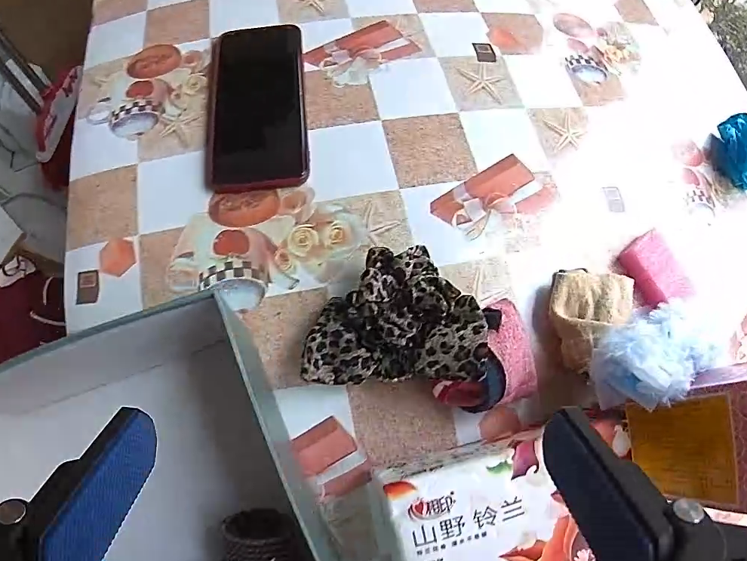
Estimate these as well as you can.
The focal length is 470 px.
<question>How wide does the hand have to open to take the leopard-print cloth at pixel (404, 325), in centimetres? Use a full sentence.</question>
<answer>Side to side, the width of the leopard-print cloth at pixel (404, 325) is about 10.1 centimetres.</answer>
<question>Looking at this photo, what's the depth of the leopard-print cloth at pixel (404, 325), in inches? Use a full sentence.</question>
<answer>From the viewpoint of this photo, the leopard-print cloth at pixel (404, 325) is 10.7 inches away.</answer>
